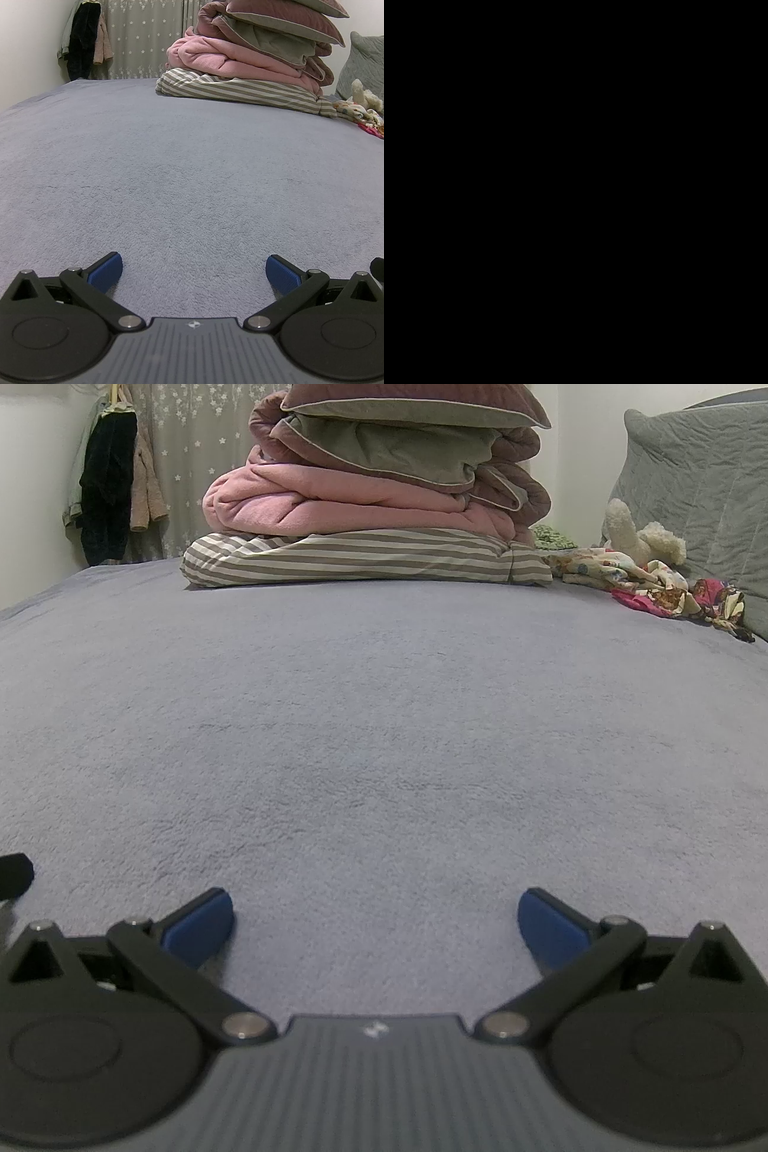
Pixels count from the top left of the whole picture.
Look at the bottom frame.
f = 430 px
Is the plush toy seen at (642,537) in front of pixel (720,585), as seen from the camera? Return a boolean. false
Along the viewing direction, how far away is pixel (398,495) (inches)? 25.6 inches
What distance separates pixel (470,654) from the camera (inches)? 14.2 inches
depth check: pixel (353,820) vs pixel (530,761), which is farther pixel (530,761)
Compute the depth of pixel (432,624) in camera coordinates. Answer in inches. 17.2 inches
